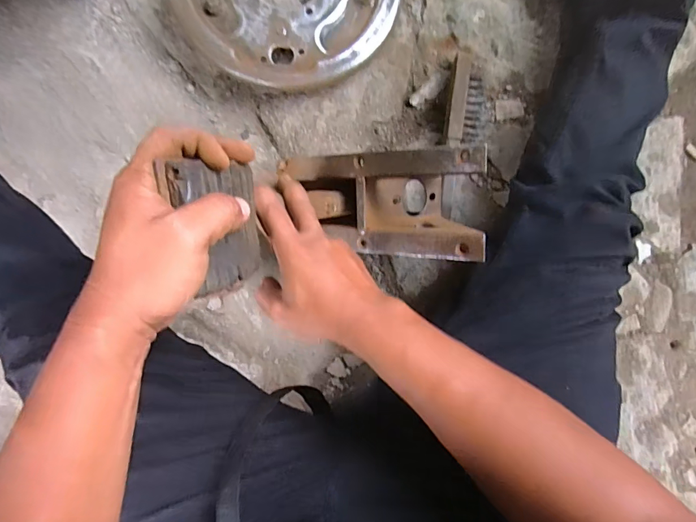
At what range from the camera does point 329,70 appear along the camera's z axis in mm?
558

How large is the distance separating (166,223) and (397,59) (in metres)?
0.47

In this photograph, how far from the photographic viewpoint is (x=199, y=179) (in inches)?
10.35

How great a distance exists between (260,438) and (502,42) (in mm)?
563

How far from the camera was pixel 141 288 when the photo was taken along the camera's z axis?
233 millimetres

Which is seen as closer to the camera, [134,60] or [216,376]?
[216,376]

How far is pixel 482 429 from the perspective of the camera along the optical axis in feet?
0.90

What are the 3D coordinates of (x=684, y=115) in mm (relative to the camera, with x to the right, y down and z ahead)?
(446, -193, 564)

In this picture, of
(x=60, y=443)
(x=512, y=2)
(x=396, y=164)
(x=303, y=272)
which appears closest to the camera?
(x=60, y=443)

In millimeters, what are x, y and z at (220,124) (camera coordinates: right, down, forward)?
(-177, -191, 606)

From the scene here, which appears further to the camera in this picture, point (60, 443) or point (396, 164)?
point (396, 164)

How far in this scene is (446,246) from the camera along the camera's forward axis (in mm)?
395

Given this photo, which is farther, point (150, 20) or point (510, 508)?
point (150, 20)

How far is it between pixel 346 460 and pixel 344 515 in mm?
44

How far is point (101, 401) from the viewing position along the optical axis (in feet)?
0.77

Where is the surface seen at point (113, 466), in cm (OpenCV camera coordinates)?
(-13.1, 11.5, 24.3)

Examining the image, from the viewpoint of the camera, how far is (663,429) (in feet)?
1.82

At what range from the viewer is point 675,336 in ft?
1.83

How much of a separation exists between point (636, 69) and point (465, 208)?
235 mm

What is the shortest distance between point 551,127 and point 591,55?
90 millimetres

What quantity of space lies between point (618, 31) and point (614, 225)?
9.07 inches

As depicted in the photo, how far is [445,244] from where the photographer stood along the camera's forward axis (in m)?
0.40

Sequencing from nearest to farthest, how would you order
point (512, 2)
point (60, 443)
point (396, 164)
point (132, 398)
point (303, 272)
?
point (60, 443) < point (132, 398) < point (303, 272) < point (396, 164) < point (512, 2)
